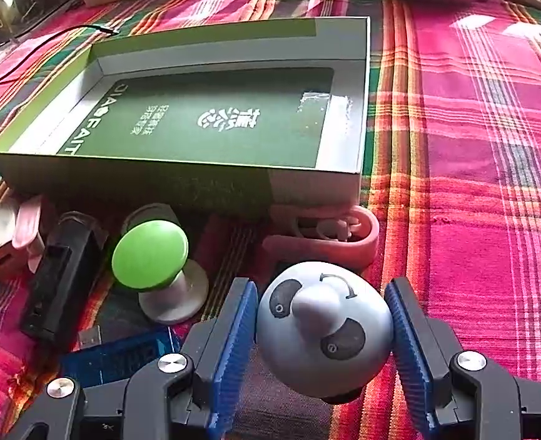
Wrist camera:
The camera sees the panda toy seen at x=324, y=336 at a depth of 10.2 centimeters.
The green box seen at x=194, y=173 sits 17.1 centimeters from the camera.
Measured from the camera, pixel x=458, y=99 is 22.4 centimeters away.
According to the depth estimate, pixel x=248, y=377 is 14.0 centimeters from the camera.
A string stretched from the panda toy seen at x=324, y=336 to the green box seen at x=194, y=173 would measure 10.0 centimeters.
